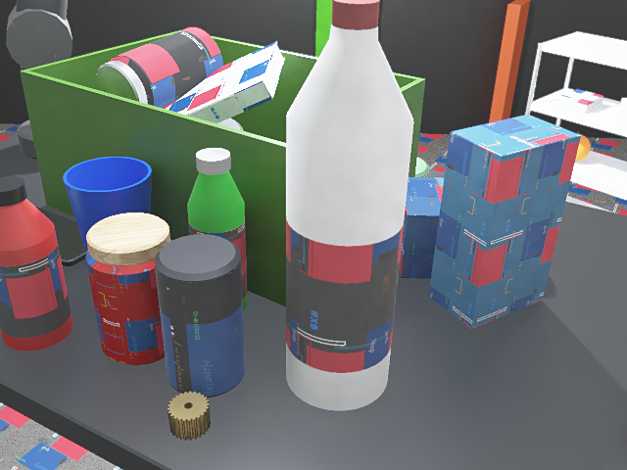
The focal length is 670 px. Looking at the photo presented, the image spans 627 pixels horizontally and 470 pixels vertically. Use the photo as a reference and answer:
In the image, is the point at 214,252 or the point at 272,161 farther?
the point at 272,161

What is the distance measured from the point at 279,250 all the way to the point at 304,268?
5.92 inches

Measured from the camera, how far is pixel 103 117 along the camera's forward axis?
0.702 meters

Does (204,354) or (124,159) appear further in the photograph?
(124,159)

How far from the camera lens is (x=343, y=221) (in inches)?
17.80

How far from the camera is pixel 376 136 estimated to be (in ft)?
1.396

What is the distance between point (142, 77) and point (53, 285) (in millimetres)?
278

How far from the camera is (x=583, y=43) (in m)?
1.664

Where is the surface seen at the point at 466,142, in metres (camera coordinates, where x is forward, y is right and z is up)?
(0.577, 0.133, 0.080)

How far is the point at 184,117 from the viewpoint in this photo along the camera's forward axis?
2.076ft

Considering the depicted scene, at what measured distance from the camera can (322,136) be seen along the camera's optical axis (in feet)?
1.400

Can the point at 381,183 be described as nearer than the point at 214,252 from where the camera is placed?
Yes

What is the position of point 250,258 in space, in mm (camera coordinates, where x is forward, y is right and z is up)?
(660, -63, -23)

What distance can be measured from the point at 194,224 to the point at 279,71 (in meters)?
0.266

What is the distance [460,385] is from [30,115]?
0.568 metres

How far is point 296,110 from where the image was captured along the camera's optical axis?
445 millimetres

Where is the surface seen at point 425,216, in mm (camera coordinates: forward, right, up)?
(672, 113, 18)

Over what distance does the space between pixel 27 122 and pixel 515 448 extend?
0.821 metres

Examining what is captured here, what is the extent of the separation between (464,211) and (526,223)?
0.193 feet

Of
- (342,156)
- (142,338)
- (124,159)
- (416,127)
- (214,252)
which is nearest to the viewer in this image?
(342,156)

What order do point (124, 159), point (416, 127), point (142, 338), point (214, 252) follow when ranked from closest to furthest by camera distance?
point (214, 252) → point (142, 338) → point (124, 159) → point (416, 127)

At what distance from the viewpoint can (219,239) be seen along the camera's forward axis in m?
0.531

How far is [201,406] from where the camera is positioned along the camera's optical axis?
0.510 metres
